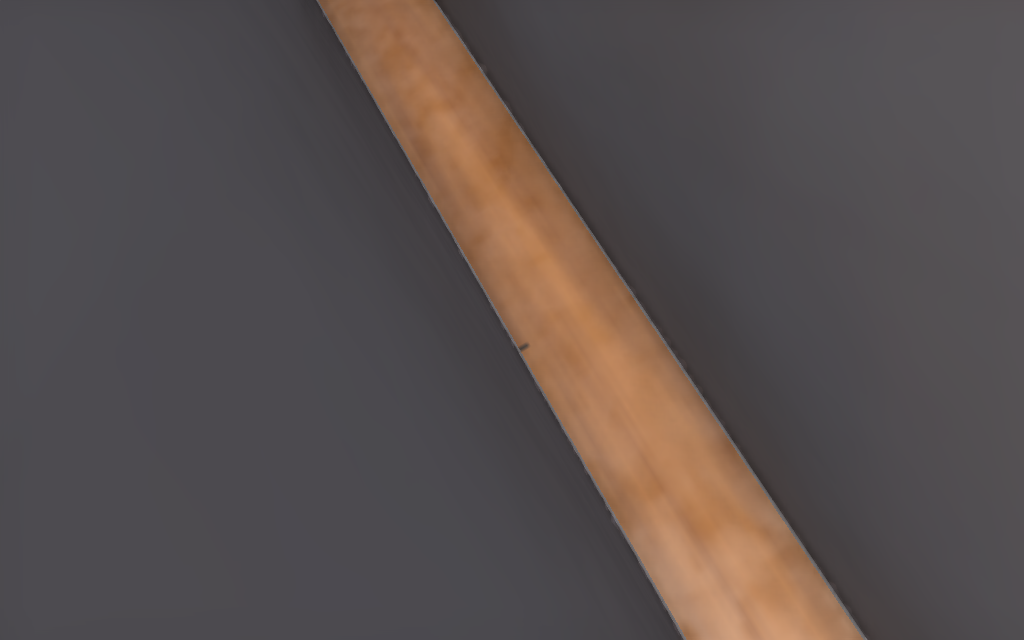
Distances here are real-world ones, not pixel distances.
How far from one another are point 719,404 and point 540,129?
23.7cm

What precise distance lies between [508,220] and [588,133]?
0.749 feet

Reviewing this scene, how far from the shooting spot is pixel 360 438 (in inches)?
3.19

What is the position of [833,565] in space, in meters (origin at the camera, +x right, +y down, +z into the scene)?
(0.188, 0.143, 0.443)

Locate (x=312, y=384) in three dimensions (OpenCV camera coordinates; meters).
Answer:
(-0.020, 0.006, 0.076)

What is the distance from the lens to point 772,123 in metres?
0.192

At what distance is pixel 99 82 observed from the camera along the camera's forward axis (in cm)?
6.7

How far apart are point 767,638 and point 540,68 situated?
38.3cm

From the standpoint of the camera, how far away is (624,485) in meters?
0.540

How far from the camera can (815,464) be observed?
0.348 metres

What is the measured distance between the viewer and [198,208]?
7.3 centimetres

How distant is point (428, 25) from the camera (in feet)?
2.375

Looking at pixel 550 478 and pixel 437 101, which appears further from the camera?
pixel 437 101

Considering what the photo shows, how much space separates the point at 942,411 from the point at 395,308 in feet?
0.464

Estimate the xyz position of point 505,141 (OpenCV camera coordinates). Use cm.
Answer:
(-0.6, -15.6, 66.0)

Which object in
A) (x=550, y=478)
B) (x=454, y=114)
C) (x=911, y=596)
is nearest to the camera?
(x=550, y=478)

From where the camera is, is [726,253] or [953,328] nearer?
[953,328]

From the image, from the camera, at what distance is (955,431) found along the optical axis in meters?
0.192

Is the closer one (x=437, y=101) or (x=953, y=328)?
(x=953, y=328)

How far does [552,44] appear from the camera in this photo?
14.64 inches

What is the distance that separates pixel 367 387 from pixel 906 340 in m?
0.150

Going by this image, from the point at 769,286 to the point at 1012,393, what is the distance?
0.373ft

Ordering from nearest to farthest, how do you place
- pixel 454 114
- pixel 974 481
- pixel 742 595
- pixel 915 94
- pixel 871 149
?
1. pixel 915 94
2. pixel 871 149
3. pixel 974 481
4. pixel 742 595
5. pixel 454 114
